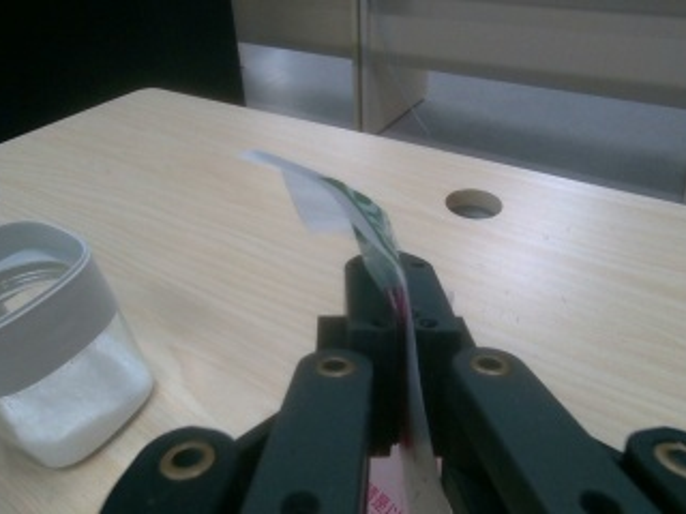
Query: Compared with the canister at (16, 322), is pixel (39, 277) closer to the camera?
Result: No.
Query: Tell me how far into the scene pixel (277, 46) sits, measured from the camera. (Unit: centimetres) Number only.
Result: 188.7
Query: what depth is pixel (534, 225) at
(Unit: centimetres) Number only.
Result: 39.0
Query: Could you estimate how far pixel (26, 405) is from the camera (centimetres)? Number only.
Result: 22.0
